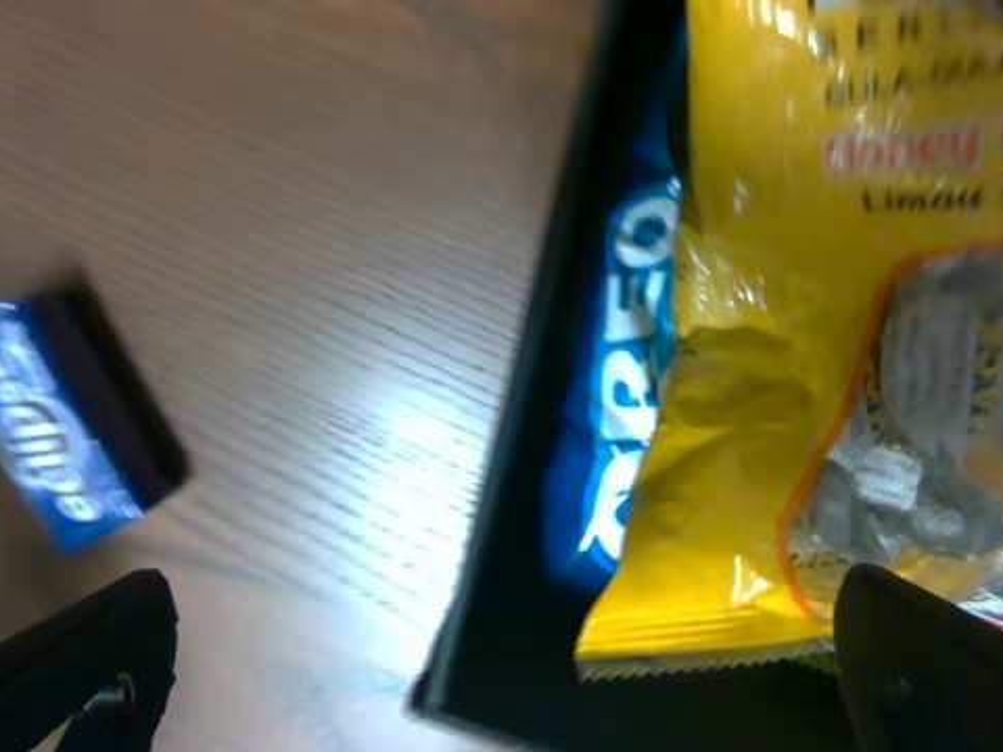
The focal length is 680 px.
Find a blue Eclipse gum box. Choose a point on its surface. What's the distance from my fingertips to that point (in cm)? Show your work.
Where the fingertips would meet: pixel (491, 622), depth ≈ 9.5 cm
Blue Eclipse gum box: pixel (36, 364), depth ≈ 20.2 cm
Forward = object depth − fingertip depth = 20.2 − 9.5 = 10.7 cm
Right of the fingertips ≈ -13.7 cm
Down from the fingertips ≈ -3.7 cm
Total distance = √(forward² + right² + down²) = √(10.7² + (-13.7)² + (-3.7)²) = 17.8 cm
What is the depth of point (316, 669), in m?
0.237
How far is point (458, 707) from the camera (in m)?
0.136
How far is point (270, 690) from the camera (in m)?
0.243
